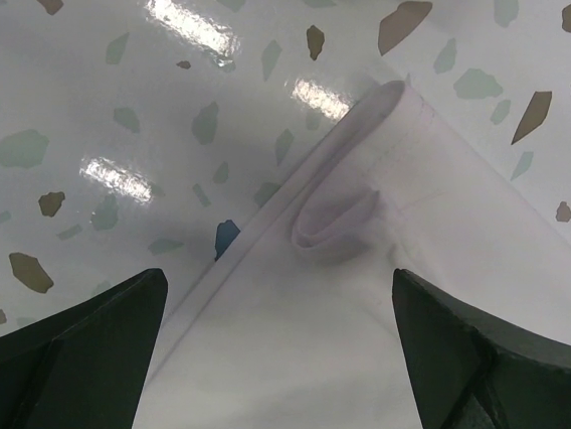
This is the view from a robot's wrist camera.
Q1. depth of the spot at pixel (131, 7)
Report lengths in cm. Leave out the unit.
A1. 14.6

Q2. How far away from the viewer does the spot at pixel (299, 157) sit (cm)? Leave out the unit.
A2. 16.7

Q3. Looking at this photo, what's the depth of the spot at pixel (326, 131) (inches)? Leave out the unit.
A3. 6.5

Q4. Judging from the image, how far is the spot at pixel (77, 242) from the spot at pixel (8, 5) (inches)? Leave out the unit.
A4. 3.6

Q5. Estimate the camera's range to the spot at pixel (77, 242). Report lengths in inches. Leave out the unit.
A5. 6.6

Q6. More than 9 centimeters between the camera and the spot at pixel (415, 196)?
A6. yes

